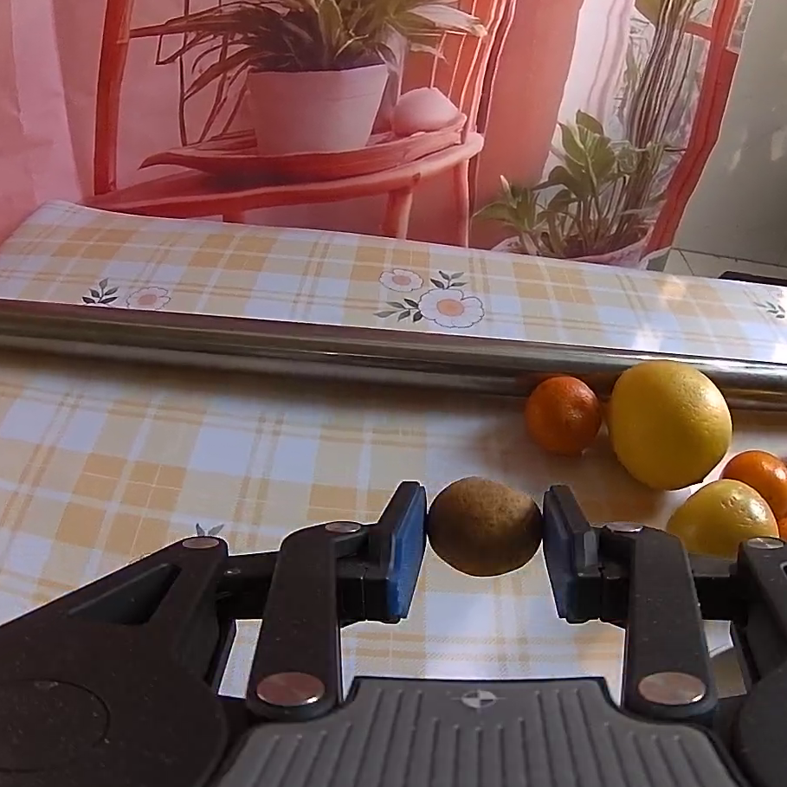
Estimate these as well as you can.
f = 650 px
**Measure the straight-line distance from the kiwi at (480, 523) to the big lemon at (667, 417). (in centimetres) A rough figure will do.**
15 centimetres

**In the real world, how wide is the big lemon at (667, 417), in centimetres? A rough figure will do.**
5 centimetres

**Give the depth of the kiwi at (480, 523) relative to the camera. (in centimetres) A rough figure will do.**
14 centimetres

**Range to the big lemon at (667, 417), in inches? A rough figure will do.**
11 inches

